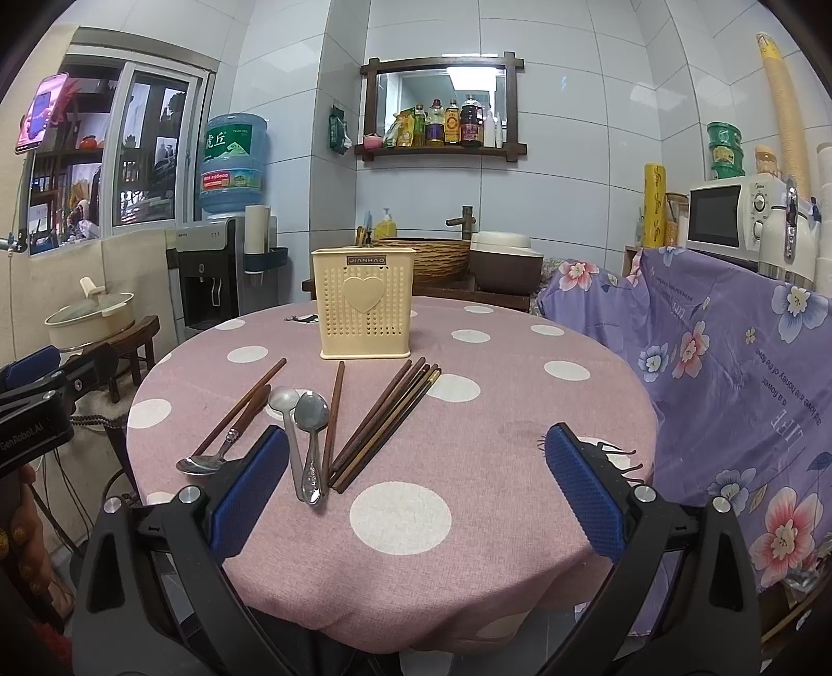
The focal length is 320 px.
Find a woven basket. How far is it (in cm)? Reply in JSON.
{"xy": [440, 259], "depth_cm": 102.5}
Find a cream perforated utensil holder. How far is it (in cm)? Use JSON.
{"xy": [362, 287], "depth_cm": 42.2}
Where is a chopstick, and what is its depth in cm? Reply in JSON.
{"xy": [247, 398], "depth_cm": 32.7}
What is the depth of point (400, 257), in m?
0.416
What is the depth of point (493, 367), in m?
0.439
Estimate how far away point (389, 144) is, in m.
1.220
